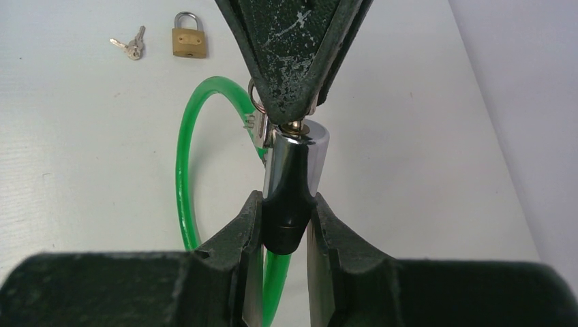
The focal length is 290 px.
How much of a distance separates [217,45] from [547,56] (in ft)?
1.639

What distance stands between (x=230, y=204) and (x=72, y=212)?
147 millimetres

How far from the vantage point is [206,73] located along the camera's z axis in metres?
0.353

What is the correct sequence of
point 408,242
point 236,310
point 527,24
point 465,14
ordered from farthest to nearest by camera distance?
point 465,14 > point 527,24 > point 408,242 > point 236,310

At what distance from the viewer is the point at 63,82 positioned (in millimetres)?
293

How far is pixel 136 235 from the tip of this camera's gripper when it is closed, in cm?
21.2

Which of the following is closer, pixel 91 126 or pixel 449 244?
pixel 91 126

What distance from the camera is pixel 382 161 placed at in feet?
1.380

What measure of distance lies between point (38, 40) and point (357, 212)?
0.401m

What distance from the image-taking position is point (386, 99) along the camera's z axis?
45.1cm

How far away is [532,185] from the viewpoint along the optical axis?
0.499 metres

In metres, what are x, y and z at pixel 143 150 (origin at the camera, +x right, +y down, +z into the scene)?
(-0.155, -0.013, 0.307)

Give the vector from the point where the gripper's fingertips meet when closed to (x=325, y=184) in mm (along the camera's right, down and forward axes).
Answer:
(45, 10, 229)

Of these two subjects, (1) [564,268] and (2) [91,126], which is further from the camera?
(1) [564,268]

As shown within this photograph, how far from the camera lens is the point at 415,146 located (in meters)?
0.451

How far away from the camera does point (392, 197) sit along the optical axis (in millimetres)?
413

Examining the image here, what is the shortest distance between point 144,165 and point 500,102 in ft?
1.913

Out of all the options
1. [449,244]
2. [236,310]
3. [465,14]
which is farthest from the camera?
[465,14]

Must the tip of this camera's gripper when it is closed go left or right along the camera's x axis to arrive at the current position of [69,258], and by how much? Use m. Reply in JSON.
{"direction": "left", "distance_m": 0.024}

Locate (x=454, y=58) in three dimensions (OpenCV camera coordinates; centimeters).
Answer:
(30.2, -19.5, 53.8)

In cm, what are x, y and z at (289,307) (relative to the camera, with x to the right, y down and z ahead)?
(-0.2, 16.0, 32.6)

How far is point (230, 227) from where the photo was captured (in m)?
0.096

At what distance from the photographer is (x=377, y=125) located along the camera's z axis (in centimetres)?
43.3

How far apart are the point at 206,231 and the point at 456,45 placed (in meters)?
0.550

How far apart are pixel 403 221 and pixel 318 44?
379 millimetres

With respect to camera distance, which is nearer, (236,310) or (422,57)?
(236,310)

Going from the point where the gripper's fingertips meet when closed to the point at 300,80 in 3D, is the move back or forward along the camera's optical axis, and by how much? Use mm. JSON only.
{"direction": "back", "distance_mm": 62}
